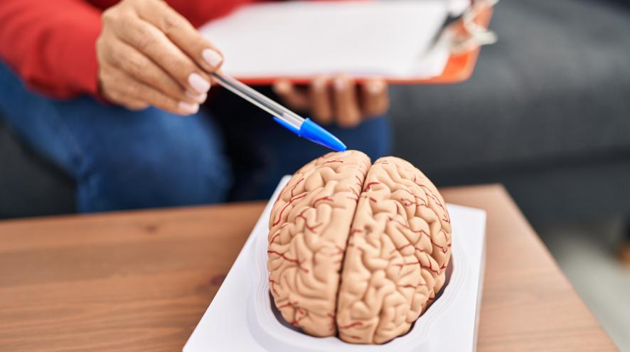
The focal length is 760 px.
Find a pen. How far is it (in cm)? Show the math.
Pixel: (281, 114)
Edge pixels: (210, 74), (344, 149)
Size in pixels = √((344 - 210)² + (149 - 74)²) = 154 px
Actual size ≈ 11.4 cm
Distance from the camera = focal length × actual size / size in pixels = 760 × 11.4 / 154 = 56.3 cm
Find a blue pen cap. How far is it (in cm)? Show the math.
Pixel: (315, 134)
Edge pixels: (274, 117), (346, 148)
Size in pixels = √((346 - 274)² + (148 - 117)²) = 78 px
Actual size ≈ 5.8 cm
Distance from the camera = focal length × actual size / size in pixels = 760 × 5.8 / 78 = 56.5 cm
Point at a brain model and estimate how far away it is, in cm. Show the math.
Pixel: (357, 247)
Edge pixels: (318, 336), (397, 158)
Size in pixels = √((397 - 318)² + (336 - 158)²) = 195 px
Actual size ≈ 12.7 cm
Distance from the camera = focal length × actual size / size in pixels = 760 × 12.7 / 195 = 49.5 cm
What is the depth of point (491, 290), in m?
0.590
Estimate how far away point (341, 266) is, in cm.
48.9
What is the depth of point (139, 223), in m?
0.671
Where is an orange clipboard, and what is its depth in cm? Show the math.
Pixel: (448, 76)
Edge pixels: (241, 80), (478, 55)
Size in pixels = √((478 - 241)² + (80 - 55)²) = 238 px
Actual size ≈ 22.0 cm
Distance from the camera = focal length × actual size / size in pixels = 760 × 22.0 / 238 = 70.3 cm
